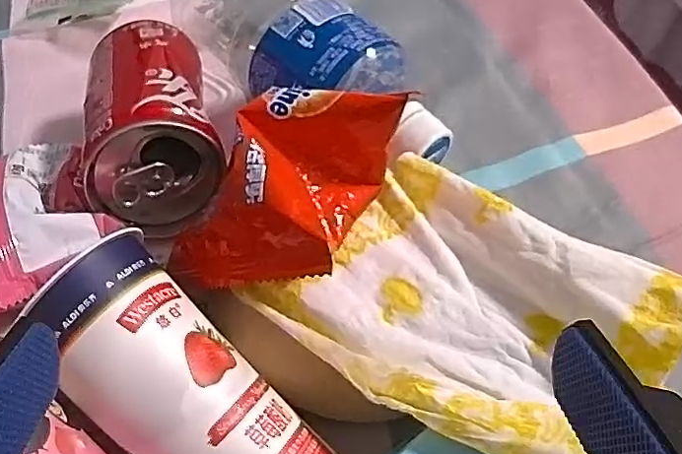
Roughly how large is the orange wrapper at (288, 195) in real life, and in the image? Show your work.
True span ≈ 7.2 cm
Opposite edges: (245, 286), (338, 91)
Span in the image = √((338 - 245)² + (286 - 91)²) = 216 px
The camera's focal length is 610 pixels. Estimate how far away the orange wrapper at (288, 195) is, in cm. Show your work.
Distance from the camera = focal length × true span / span in the image = 610 × 7.2 / 216 = 20.3 cm
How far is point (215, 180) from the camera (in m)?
0.227
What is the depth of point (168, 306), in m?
0.170
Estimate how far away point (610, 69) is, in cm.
34.6
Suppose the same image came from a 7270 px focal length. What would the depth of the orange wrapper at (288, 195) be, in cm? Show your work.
Distance from the camera = focal length × true span / span in the image = 7270 × 7.2 / 216 = 242.3 cm
